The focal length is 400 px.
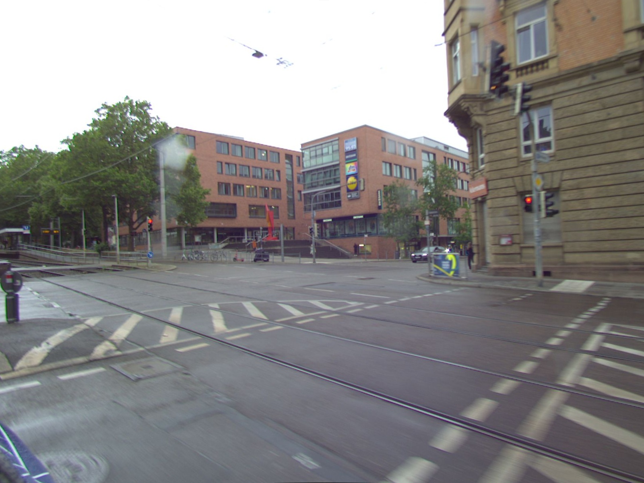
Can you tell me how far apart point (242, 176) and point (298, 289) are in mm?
55450

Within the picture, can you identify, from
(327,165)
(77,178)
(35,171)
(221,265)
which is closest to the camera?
(221,265)

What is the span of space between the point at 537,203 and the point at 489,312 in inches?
255

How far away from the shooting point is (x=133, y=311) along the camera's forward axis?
1072cm

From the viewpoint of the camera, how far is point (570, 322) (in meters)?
7.69

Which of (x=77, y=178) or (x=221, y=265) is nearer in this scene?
(x=221, y=265)

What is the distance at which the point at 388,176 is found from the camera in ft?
183

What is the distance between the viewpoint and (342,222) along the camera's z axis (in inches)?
2252

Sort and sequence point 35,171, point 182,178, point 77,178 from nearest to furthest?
point 77,178 < point 182,178 < point 35,171

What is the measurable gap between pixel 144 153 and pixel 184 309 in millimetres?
37442

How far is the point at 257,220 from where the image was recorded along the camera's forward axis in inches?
2737

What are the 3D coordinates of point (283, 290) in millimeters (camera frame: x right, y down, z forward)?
(-1411, 1738, 14825)

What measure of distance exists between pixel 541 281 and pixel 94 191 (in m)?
40.7

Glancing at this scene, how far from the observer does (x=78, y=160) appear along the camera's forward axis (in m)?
39.9

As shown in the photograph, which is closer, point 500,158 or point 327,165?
point 500,158

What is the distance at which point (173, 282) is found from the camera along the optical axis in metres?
19.2

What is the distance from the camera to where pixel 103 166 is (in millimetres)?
48413

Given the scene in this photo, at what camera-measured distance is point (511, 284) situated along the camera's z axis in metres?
14.2

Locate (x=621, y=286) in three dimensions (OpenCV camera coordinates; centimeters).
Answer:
(973, 142, 1296)

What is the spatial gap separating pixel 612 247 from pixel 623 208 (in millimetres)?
1366

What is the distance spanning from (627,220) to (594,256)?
1558mm

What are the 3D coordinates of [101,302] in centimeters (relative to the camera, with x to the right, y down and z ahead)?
(-704, 190, 1290)

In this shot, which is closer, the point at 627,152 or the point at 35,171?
the point at 627,152
